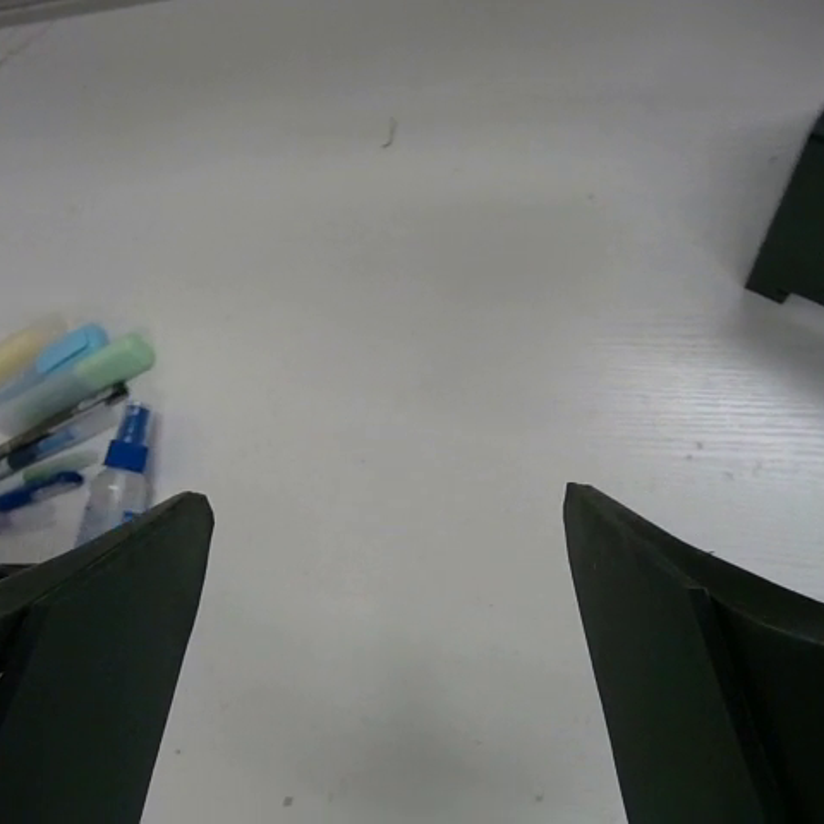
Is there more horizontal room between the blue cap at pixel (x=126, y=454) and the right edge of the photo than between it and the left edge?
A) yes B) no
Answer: A
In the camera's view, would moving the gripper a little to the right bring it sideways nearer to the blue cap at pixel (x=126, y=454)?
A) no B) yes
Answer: A
